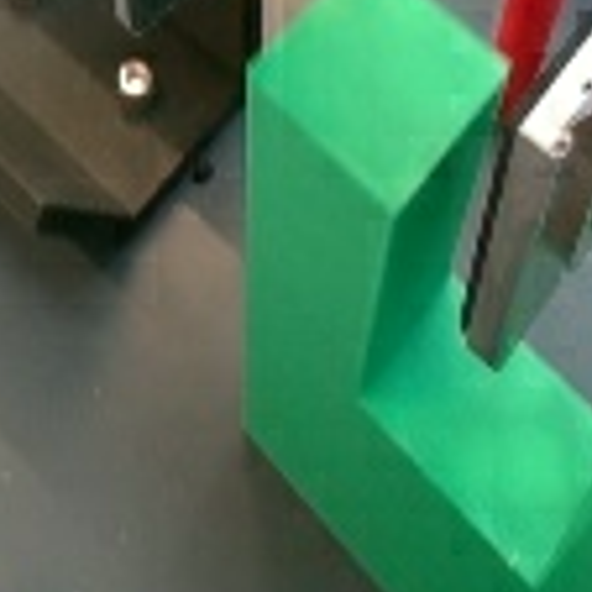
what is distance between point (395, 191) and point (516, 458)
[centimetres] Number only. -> 5.5
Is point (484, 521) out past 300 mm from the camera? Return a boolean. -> False
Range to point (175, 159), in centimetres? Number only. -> 23.9
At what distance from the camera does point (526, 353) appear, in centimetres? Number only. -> 16.6
